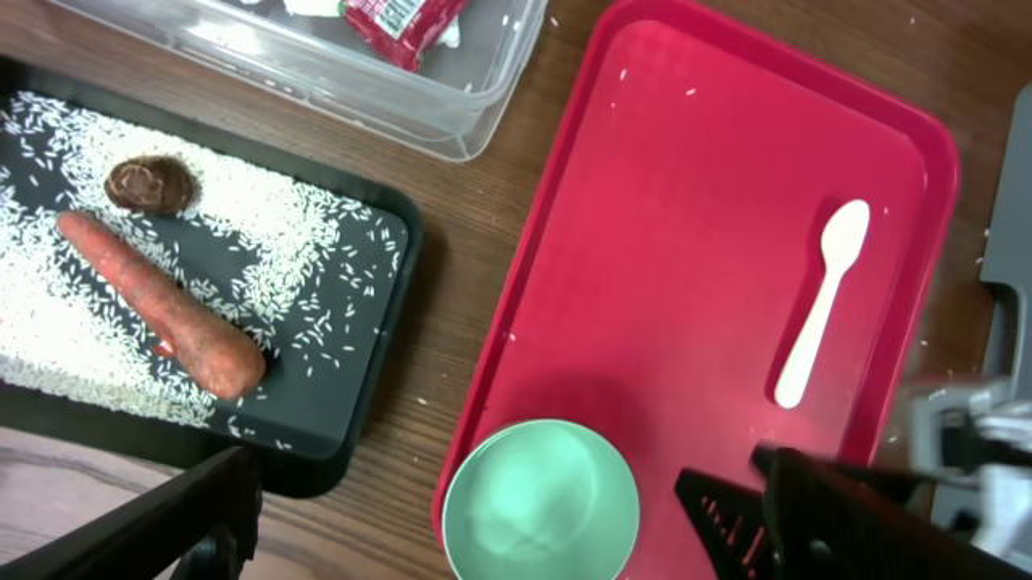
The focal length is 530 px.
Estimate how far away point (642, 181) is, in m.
0.364
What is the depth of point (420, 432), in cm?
34.3
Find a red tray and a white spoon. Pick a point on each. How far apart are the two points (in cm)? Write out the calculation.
Red tray: pixel (557, 347), depth ~ 35.5 cm
White spoon: pixel (819, 303), depth ~ 37.7 cm
Difference in the image plane ~ 19.4 cm
Depth difference = 37.7 - 35.5 = 2.2 cm
Straight-line distance = sqrt(difference in the image plane**2 + depth difference**2) = sqrt(19.4**2 + 2.2**2) = 19.5 cm
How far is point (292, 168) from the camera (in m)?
0.323
